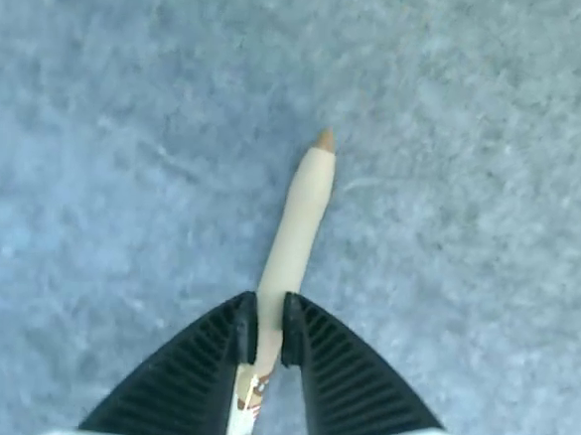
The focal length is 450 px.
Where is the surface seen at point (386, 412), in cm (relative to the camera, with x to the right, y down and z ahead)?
(1.8, 3.7, 8.4)

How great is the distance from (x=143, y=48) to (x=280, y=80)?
0.121 feet

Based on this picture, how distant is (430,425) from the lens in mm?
80

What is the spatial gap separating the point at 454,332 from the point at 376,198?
0.04m

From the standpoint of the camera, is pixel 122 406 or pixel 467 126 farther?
pixel 467 126

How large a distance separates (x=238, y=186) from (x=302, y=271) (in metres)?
0.03

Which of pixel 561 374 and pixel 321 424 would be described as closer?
pixel 321 424

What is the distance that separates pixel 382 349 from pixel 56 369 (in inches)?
3.67

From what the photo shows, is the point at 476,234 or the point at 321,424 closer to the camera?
the point at 321,424

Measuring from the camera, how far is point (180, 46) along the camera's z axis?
0.12m

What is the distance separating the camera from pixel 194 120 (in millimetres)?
121

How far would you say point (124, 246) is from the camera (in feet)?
0.41

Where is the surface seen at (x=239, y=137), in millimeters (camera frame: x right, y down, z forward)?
(-14, -22, 122)

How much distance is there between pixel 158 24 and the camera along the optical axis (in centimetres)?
11.9

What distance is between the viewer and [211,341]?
0.10 metres

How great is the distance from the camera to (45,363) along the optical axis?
0.420ft

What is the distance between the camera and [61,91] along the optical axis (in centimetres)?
12.1

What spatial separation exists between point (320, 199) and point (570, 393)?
0.310 feet

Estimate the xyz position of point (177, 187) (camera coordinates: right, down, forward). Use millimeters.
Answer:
(-31, -8, 123)

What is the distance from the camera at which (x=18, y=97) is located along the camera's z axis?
0.12 m
